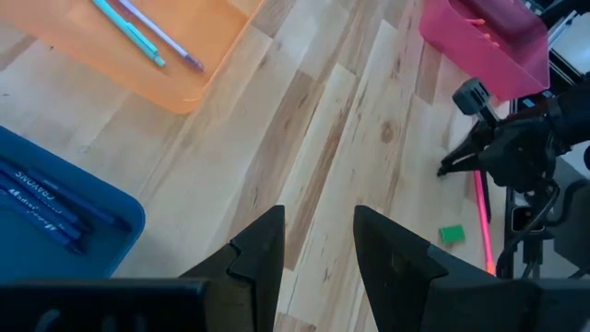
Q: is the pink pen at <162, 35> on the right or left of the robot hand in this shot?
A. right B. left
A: B.
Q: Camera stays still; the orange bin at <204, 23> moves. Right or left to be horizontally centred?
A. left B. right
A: B.
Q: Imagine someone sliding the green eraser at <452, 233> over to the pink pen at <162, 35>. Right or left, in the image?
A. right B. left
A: B.
